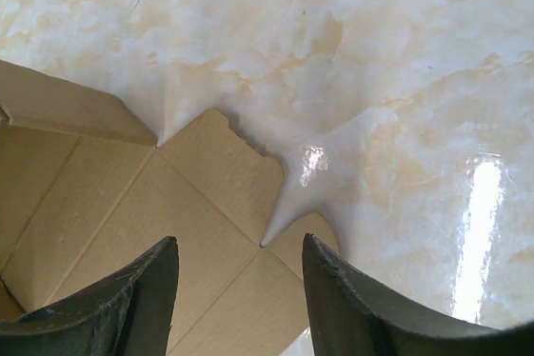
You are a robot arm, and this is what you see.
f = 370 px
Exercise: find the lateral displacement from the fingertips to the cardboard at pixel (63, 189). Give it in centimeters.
From here, 12.7 centimeters to the left.
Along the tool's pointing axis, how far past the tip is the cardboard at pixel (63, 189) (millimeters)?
The cardboard at pixel (63, 189) is 89 millimeters ahead.
